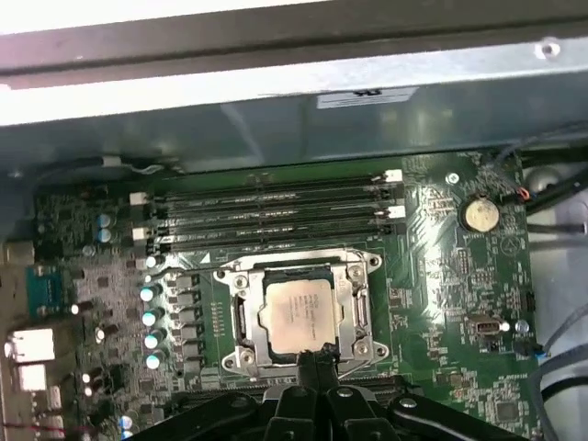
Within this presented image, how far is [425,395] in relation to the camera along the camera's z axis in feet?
0.74

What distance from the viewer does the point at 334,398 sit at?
0.358ft

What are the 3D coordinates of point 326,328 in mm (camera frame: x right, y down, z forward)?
(20, 62, 218)

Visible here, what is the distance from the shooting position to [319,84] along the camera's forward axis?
7.5 centimetres

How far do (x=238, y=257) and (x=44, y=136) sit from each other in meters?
0.12

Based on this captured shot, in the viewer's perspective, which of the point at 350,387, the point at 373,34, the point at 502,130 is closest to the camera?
the point at 373,34

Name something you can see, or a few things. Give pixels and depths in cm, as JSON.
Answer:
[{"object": "metal-framed socket", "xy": [241, 317], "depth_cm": 22.2}, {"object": "case wall", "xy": [294, 110], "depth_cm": 12.3}, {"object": "cpu", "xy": [299, 311], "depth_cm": 21.8}]

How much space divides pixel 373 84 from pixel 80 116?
0.06 m

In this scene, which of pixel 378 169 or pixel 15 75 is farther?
pixel 378 169

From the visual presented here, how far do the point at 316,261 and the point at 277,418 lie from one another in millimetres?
134

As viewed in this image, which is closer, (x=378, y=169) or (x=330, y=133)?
(x=330, y=133)

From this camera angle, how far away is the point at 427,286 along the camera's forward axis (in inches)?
8.86

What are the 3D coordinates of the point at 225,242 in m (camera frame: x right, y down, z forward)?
(-0.042, 0.010, 0.226)

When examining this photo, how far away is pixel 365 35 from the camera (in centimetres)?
7.3

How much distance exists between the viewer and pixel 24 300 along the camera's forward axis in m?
0.21

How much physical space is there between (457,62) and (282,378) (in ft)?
0.66

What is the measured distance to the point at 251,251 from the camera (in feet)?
0.74

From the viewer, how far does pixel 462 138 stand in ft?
0.63
